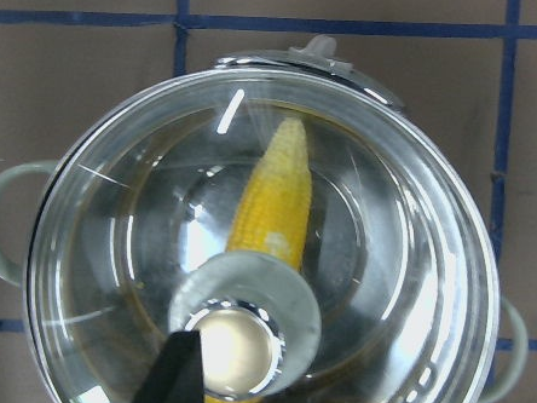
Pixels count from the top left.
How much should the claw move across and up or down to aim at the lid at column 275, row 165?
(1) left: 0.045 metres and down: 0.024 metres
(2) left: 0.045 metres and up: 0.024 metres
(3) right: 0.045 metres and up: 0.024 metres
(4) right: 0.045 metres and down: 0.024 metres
2
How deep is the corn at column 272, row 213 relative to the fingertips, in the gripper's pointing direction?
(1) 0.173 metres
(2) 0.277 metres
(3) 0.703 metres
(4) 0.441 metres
1
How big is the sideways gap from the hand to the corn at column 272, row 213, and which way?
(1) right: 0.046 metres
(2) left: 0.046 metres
2
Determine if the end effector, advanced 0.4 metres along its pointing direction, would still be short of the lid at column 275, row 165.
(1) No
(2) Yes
1
